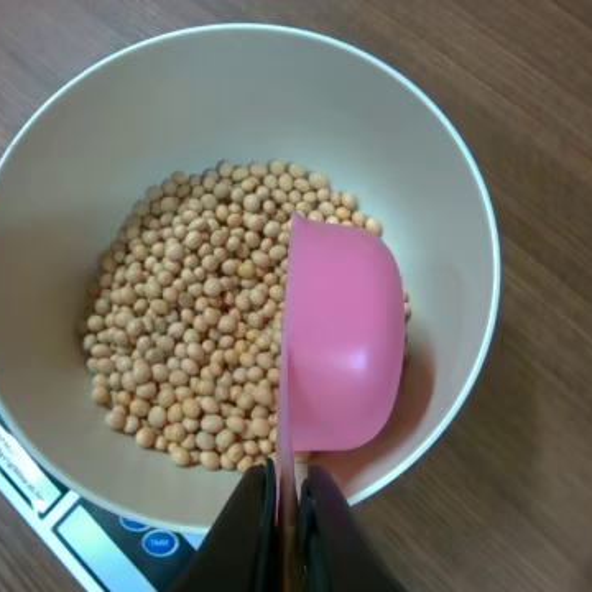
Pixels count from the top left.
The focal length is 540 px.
**How far from the camera would you say the scale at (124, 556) is (cm)?**
22.6 cm

**Tell me the end-effector-frame translation to the bowl at (245, 92). In cm, please.**
left by 1.8 cm, then up by 5.7 cm, then forward by 15.1 cm

**Give me the in-plane correction for aiming the gripper at the scale. In cm, please.**
left by 7.1 cm, then down by 12.4 cm

